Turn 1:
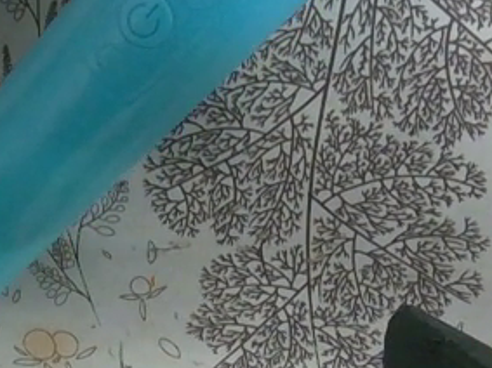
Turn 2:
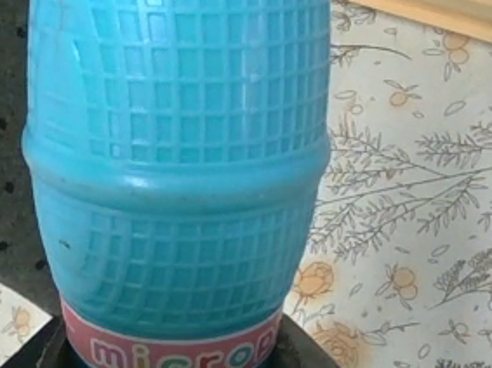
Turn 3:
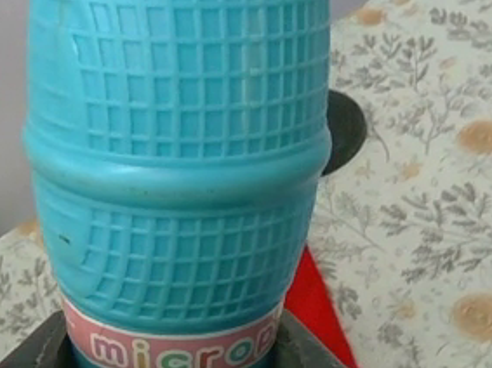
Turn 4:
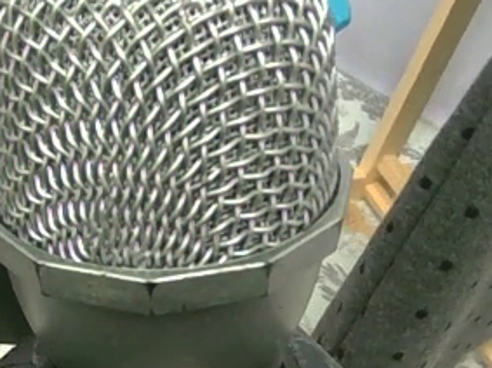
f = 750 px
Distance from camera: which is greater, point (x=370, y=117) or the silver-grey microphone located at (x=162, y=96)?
Point (x=370, y=117).
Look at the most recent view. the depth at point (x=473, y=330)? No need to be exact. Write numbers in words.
Three hundred ninety-five millimetres.
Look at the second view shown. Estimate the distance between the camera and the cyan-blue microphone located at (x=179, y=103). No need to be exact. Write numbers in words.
Ninety-two millimetres.
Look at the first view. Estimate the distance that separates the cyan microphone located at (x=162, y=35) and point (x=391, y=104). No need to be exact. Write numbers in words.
Sixty-two millimetres.
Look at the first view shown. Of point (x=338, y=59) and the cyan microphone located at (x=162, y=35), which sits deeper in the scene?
Point (x=338, y=59).
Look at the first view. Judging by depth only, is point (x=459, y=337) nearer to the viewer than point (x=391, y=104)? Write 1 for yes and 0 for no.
1
